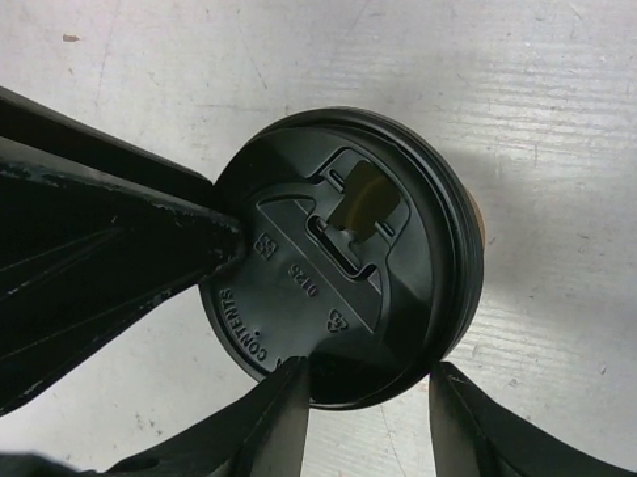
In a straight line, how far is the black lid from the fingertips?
2.8 cm

